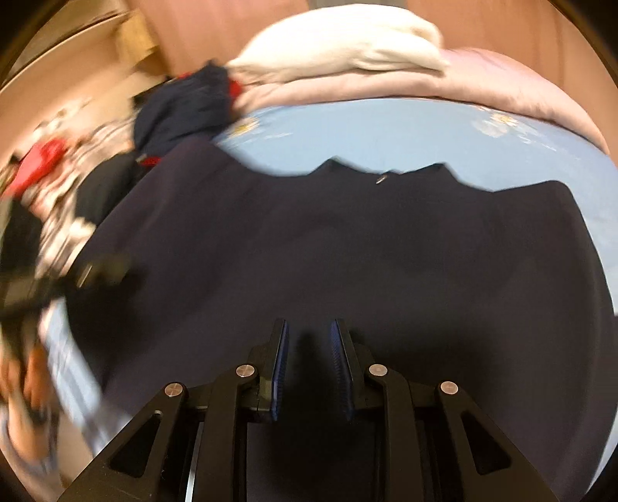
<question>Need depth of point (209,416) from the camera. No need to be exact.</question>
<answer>6 centimeters.</answer>
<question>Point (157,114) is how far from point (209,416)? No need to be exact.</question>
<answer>63 centimeters.</answer>
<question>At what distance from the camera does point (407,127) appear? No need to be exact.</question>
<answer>29 centimeters.</answer>
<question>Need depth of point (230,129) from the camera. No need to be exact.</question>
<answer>45 centimeters.</answer>
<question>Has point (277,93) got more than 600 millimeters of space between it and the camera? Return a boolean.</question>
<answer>False</answer>
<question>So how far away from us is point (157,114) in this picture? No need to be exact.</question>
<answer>40 centimeters.</answer>
